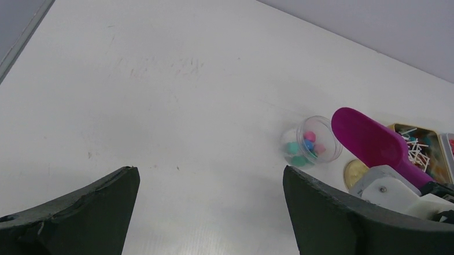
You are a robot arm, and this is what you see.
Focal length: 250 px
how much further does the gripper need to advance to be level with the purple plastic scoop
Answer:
Roughly 14.1cm.
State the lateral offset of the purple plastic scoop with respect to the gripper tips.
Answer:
Approximately 23.6cm to the right.
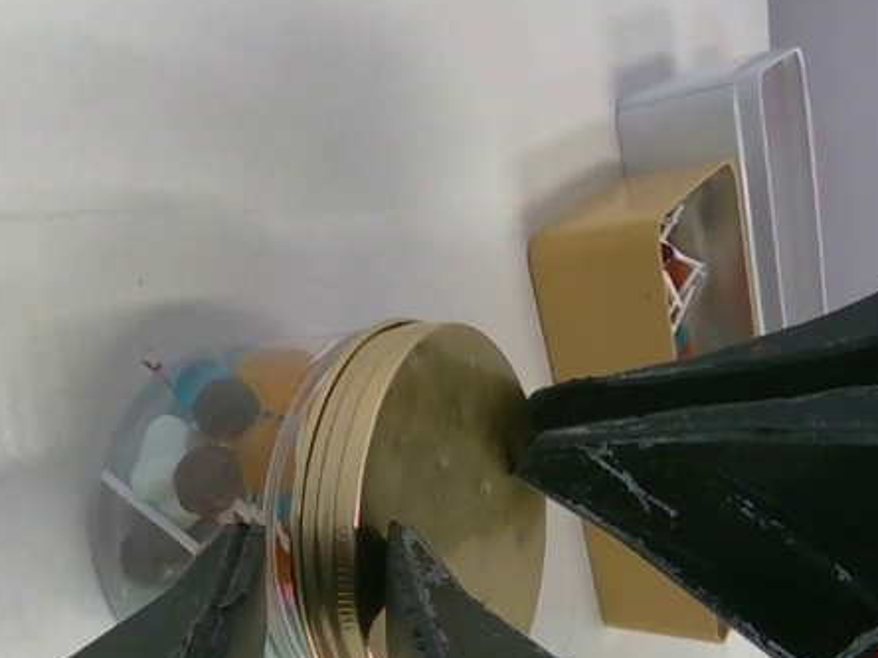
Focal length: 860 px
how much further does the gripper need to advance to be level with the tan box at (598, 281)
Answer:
Roughly 16.0cm.
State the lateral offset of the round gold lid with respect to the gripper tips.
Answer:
Approximately 1.7cm to the right.
